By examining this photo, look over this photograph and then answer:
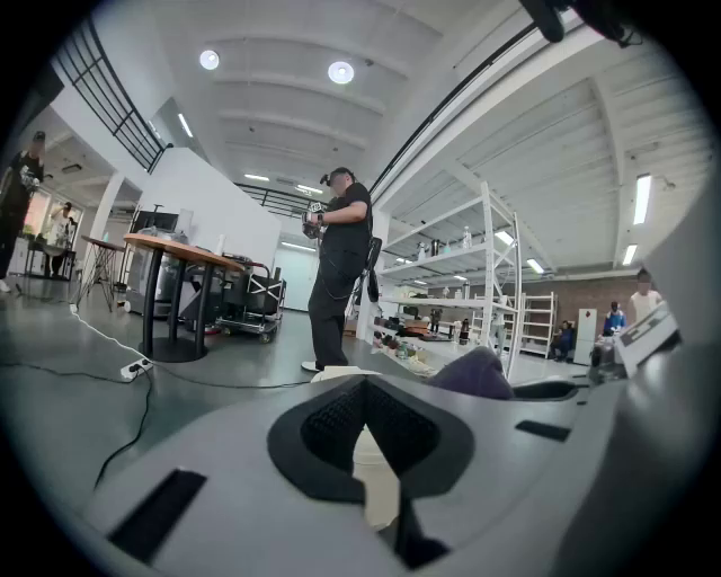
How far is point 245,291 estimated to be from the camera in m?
2.238

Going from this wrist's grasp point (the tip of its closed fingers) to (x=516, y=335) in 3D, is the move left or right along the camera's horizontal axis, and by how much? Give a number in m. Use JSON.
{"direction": "right", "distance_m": 1.354}

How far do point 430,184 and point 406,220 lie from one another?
1242mm

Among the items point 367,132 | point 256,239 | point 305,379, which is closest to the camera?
point 305,379

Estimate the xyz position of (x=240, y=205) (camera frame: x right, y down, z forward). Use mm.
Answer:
(-2507, -1730, 2834)

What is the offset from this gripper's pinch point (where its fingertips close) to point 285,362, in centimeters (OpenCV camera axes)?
(-66.6, 56.2, 120.2)

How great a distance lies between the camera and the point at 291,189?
656.1 cm

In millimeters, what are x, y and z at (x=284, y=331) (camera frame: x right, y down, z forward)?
(-1187, 633, 2401)

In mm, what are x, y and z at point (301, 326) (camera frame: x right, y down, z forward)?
(-1173, 690, 3096)

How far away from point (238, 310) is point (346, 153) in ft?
18.809

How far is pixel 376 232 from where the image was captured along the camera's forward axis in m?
2.934

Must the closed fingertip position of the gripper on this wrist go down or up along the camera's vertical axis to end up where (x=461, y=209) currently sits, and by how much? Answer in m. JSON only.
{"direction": "up", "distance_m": 0.777}

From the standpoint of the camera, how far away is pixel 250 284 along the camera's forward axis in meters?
2.261

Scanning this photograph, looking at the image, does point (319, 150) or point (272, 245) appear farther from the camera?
point (319, 150)

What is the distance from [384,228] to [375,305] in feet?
4.586

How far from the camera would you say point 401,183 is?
2206mm

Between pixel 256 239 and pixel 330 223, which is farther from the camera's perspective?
pixel 256 239

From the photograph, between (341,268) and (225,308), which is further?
(225,308)

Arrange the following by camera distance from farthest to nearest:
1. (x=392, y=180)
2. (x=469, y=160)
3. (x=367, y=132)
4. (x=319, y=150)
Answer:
(x=319, y=150), (x=367, y=132), (x=392, y=180), (x=469, y=160)

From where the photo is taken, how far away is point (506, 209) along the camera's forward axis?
1.212 meters

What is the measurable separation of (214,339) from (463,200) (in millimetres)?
3933

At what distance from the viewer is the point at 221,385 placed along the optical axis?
72.1 cm

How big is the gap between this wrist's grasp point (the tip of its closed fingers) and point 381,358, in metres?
1.897

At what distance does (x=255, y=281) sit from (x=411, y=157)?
283.7 cm

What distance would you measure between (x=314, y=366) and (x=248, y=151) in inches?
292.73

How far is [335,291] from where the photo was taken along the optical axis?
1.134m

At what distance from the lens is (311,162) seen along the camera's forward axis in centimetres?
531.9
